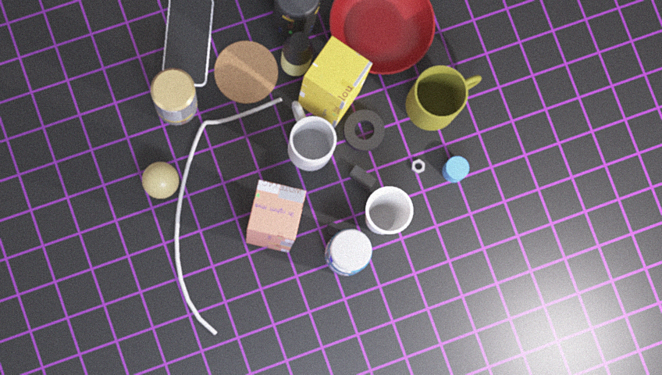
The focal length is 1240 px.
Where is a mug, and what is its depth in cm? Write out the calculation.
Pixel: (438, 97)
Edges: (419, 127), (454, 70)
Span in the image = √((454 − 419)² + (127 − 70)²) = 67 px
Physical span ≈ 11.1 cm
Distance = focal length × physical span / span in the image = 1240 × 11.1 / 67 = 205.4 cm
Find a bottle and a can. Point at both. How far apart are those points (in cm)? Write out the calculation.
Bottle: pixel (297, 55), depth ≈ 188.1 cm
Can: pixel (174, 96), depth ≈ 185.7 cm
Difference across the image ≈ 19.3 cm
Depth difference = 188.1 − 185.7 = 2.4 cm
Distance = √(difference across the image² + depth difference²) = √(19.3² + 2.4²) = 19.4 cm
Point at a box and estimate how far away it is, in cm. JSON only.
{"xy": [333, 81], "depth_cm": 179.5}
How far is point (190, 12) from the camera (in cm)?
199.2
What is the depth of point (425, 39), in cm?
199.5
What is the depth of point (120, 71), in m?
1.98
